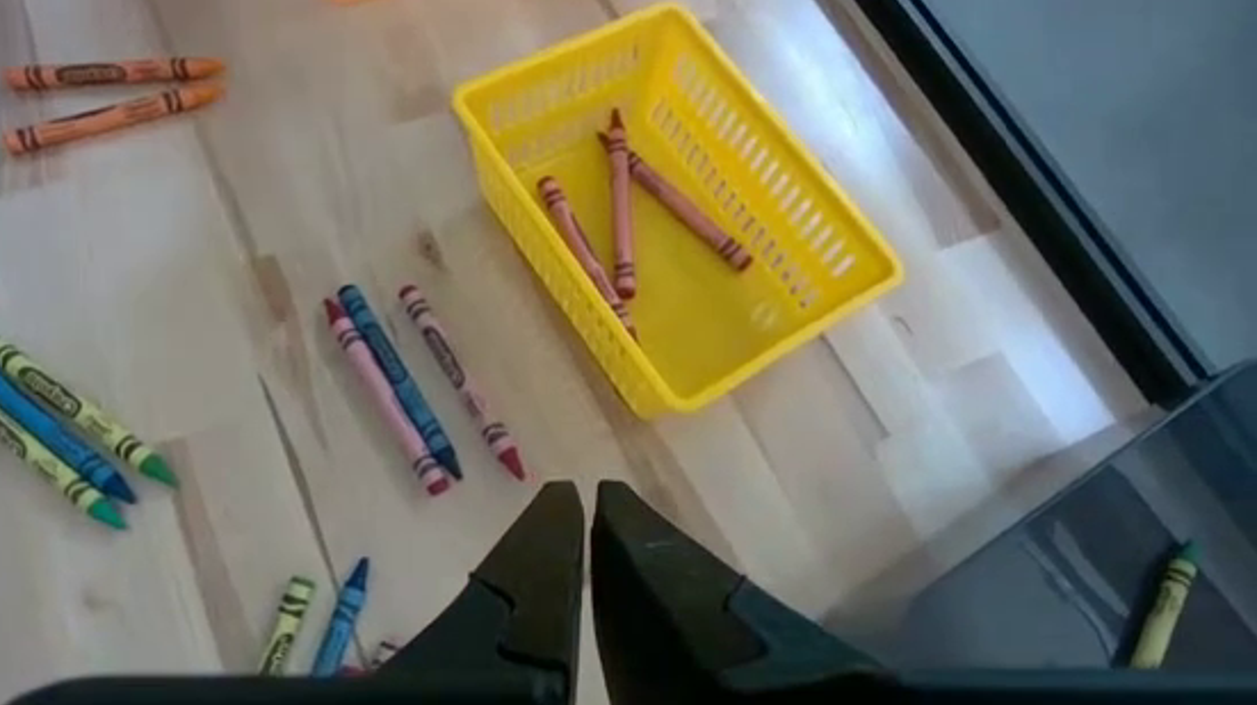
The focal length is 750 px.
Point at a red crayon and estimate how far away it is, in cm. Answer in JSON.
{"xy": [555, 190], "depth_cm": 32.7}
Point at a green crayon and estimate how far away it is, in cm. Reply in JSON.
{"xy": [71, 404], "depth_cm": 27.3}
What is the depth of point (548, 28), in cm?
37.2
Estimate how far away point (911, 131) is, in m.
0.38
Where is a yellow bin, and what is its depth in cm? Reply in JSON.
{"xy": [722, 320], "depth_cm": 32.1}
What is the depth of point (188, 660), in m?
0.25
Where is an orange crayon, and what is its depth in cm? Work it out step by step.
Location: (92, 122)
Endpoints: (4, 145), (223, 88)
Size in pixels = sqrt((223 - 4)^2 + (145 - 88)^2) = 226 px
True size: about 9.3 cm
Distance from the camera = focal length * true size / size in pixels = 750 * 9.3 / 226 = 30.9 cm
